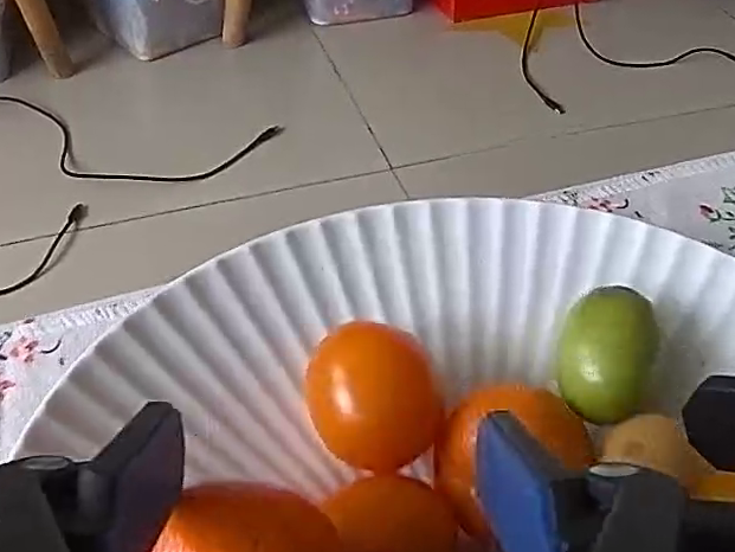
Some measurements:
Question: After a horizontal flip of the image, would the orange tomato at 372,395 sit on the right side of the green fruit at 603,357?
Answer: yes

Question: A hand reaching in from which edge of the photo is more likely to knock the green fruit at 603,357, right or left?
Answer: right

